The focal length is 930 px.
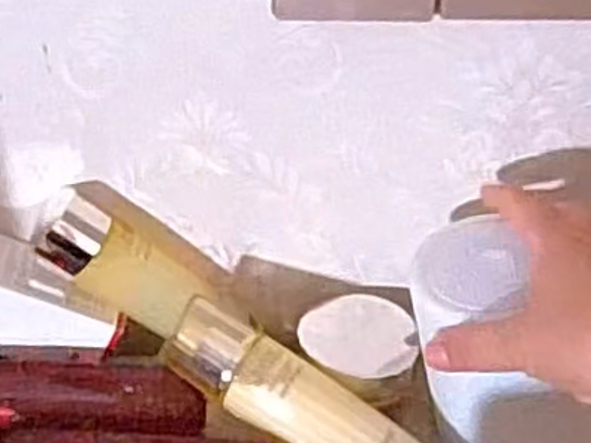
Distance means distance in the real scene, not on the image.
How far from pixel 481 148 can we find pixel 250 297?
0.176m

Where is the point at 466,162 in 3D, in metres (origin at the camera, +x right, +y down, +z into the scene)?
(0.098, -0.036, 0.562)

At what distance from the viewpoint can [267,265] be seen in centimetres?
60.9

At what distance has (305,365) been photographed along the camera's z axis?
21.12 inches

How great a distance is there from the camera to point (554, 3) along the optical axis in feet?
1.620

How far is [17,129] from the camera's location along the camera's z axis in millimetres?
541

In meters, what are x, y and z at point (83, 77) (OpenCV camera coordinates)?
(-0.122, -0.083, 0.521)

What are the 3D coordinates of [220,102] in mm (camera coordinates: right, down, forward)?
(-44, -68, 531)

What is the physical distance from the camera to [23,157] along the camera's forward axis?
21.82 inches

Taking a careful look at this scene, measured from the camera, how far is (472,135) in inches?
21.68

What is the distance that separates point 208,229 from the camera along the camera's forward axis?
590 millimetres

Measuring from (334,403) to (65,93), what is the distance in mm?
230

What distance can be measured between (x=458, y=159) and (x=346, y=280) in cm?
11.0

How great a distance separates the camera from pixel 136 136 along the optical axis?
0.548 metres

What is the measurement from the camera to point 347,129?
0.547 m
